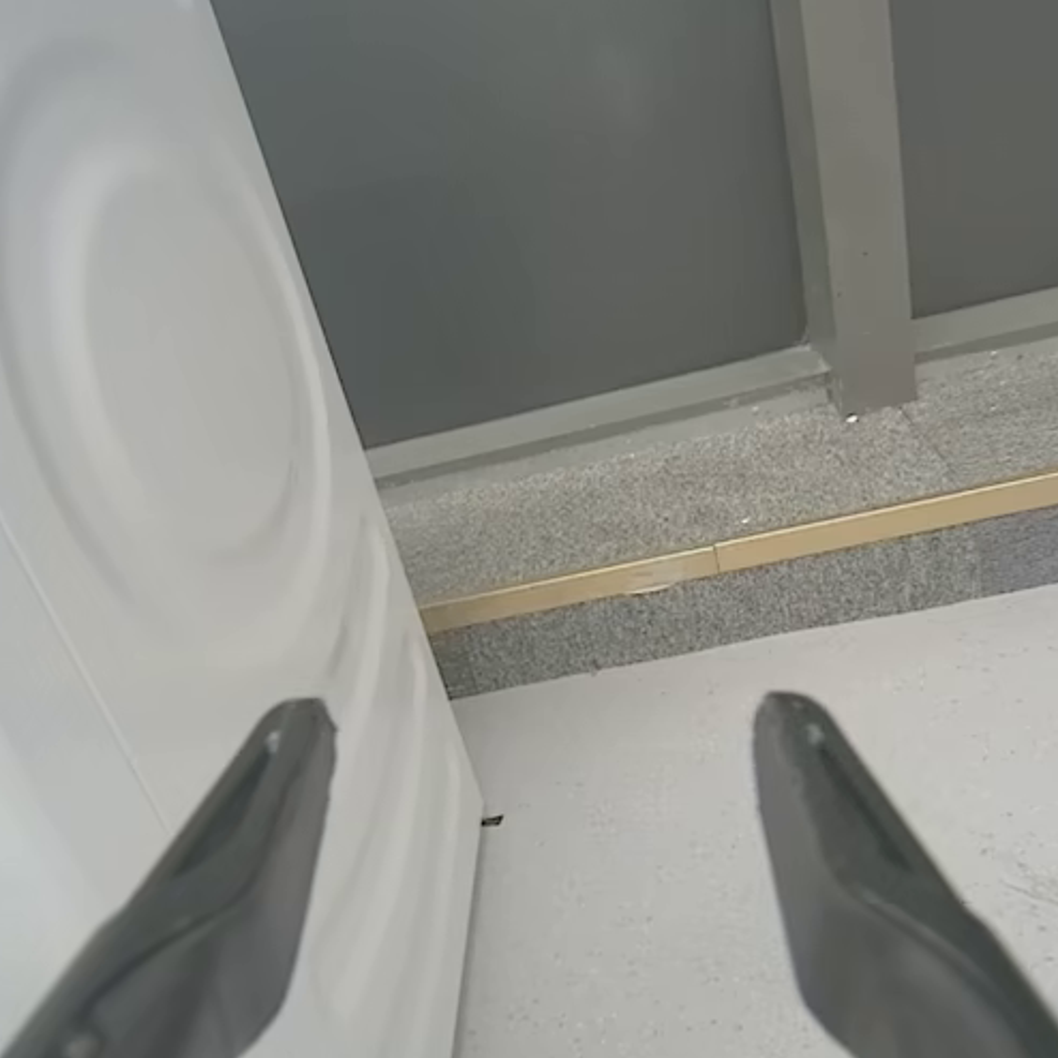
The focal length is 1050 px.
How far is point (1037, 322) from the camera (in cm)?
115.0
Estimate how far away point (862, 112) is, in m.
0.97
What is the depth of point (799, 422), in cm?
112.3
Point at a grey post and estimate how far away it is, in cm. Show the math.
Location: (832, 61)
Endpoints: (785, 112), (893, 101)
Size in pixels = √((893 - 785)² + (112 - 101)²) = 109 px
Actual size ≈ 9.9 cm
Distance from the camera = focal length × actual size / size in pixels = 1050 × 9.9 / 109 = 95.4 cm
